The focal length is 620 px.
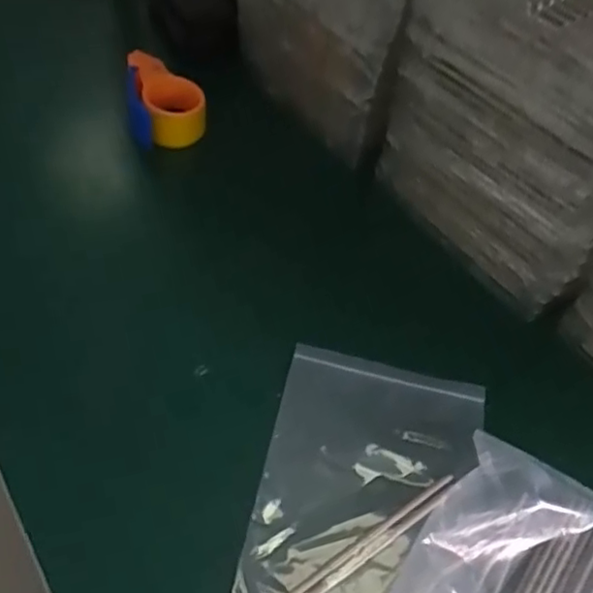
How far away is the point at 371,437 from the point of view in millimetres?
600

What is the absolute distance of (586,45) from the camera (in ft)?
1.679

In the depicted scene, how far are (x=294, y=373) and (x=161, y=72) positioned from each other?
16.29 inches

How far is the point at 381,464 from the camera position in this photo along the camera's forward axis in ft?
1.896

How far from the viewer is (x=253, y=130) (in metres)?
0.886

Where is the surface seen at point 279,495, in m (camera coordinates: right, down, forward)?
(-0.015, 0.178, 0.555)

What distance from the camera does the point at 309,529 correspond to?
53.8 centimetres

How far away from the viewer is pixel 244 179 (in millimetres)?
957

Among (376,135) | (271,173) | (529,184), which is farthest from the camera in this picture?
(271,173)

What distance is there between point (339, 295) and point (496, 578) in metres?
0.652

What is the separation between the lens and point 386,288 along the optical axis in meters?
1.114

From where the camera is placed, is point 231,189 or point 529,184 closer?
point 529,184

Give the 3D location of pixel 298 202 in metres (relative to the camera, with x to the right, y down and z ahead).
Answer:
(0.004, -0.152, 1.002)

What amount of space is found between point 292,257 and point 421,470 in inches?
22.45

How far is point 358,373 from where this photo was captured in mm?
641

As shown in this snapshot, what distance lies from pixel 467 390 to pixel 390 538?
0.172 metres

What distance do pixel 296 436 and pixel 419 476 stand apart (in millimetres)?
118

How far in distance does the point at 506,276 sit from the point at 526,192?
0.411 feet

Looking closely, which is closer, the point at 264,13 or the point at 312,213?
the point at 264,13

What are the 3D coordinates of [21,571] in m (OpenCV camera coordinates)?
(-0.635, 0.636, 1.432)

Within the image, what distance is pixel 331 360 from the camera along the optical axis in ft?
2.112

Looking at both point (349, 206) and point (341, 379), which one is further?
point (349, 206)

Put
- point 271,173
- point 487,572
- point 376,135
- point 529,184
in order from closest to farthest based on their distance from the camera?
point 487,572 < point 529,184 < point 376,135 < point 271,173
